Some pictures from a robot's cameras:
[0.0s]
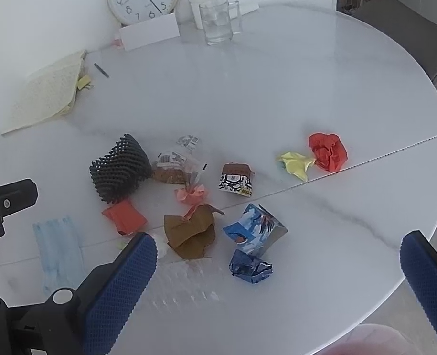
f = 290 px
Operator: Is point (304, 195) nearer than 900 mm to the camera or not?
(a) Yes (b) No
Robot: (a) Yes
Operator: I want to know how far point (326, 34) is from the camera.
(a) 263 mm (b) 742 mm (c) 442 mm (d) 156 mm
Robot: (b) 742 mm
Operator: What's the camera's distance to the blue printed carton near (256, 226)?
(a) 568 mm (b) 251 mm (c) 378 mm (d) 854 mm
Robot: (c) 378 mm
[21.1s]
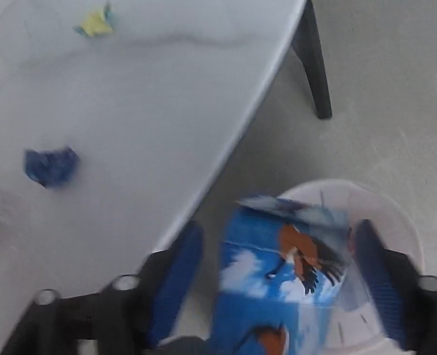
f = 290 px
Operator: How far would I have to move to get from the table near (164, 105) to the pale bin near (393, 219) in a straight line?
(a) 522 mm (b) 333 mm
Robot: (b) 333 mm
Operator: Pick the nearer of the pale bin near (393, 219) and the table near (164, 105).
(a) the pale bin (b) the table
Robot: (b) the table
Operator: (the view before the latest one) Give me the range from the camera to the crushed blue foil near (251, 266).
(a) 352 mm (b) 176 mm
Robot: (a) 352 mm
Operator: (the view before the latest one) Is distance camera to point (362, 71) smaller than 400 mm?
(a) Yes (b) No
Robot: (b) No
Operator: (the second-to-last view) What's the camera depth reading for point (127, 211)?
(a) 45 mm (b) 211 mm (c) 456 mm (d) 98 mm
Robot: (c) 456 mm
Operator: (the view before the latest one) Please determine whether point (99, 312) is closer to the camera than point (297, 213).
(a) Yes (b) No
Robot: (a) Yes
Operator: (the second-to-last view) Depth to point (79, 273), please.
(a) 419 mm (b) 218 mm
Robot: (a) 419 mm
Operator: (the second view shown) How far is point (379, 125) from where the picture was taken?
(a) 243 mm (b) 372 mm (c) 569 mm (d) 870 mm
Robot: (d) 870 mm
